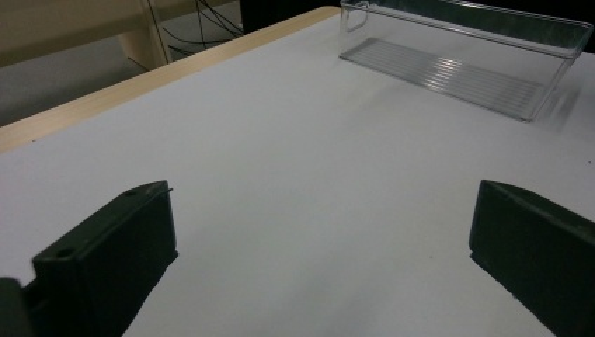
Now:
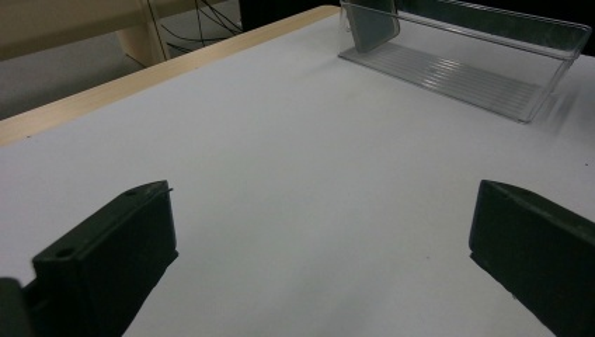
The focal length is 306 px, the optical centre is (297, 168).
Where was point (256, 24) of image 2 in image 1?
[257, 26]
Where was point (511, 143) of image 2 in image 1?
[513, 142]
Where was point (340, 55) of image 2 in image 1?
[341, 56]
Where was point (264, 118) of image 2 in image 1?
[266, 120]
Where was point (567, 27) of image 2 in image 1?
[569, 25]
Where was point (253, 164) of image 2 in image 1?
[255, 166]
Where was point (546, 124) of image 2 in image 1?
[549, 122]
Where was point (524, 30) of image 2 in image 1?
[525, 28]
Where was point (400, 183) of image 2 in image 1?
[402, 183]
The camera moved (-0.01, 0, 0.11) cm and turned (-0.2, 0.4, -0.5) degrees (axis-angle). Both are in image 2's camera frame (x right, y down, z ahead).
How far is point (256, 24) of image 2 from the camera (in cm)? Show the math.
Match in image 1: (257, 26)
Lens distortion: small
Without the rotation = (257, 26) rotated by (0.2, -0.4, 0.5) degrees = (256, 24)
Disparity in x = 256 - 256 = 0 px, too small to triangulate
Estimated depth: about 157.9 cm
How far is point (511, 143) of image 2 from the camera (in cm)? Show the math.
Match in image 1: (513, 142)
Lens distortion: small
Without the rotation = (513, 142) rotated by (0.2, -0.4, 0.5) degrees = (510, 143)
Disparity in x = 510 - 511 = -1 px, too small to triangulate
Estimated depth: about 30.4 cm
